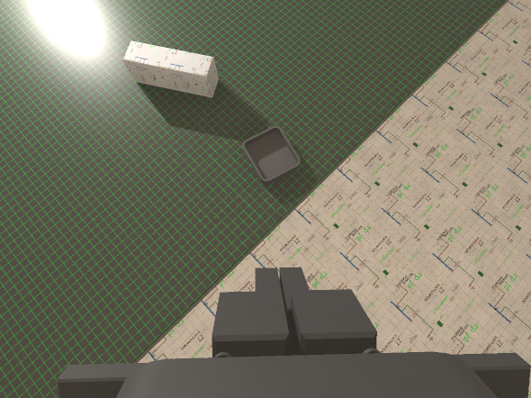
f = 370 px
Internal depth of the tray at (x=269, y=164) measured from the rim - 13 millimeters
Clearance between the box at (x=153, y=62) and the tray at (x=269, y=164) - 92 millimeters
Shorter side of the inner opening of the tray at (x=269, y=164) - 54 millimeters
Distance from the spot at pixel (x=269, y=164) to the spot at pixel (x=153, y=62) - 210 millimeters
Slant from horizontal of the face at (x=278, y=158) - 0°
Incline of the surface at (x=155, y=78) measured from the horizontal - 90°
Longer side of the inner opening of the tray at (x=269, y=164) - 61 millimeters
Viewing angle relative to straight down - 16°
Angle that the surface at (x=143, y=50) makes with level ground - 0°
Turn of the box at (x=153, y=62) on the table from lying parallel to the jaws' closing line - 15°
